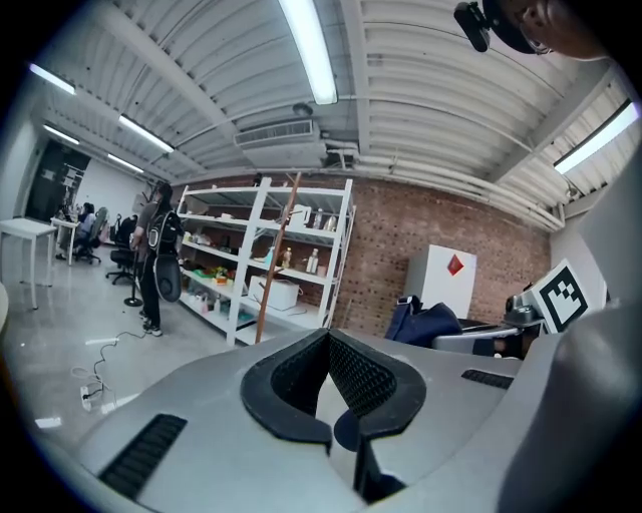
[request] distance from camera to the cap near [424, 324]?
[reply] about 0.17 m
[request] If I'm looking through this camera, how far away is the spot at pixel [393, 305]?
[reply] about 1.73 m
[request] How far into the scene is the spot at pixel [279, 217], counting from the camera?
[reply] about 2.19 m
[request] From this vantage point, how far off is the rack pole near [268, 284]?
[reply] about 0.88 m
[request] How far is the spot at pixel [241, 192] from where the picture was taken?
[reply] about 1.81 m
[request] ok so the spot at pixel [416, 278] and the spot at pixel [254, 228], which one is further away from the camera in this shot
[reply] the spot at pixel [254, 228]
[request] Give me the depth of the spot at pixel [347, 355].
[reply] about 0.08 m
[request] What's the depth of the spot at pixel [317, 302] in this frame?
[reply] about 1.96 m
